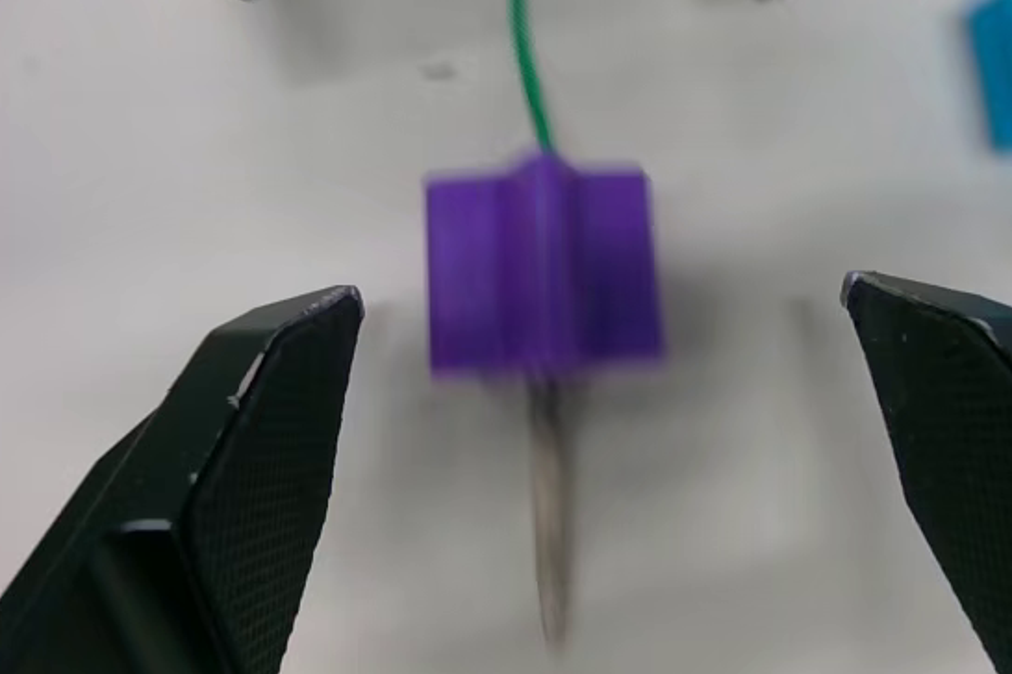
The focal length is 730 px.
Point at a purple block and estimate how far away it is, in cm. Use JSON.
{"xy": [542, 254], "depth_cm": 9.3}
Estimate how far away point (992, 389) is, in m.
0.070
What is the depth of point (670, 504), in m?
0.107
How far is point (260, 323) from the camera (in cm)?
7.8
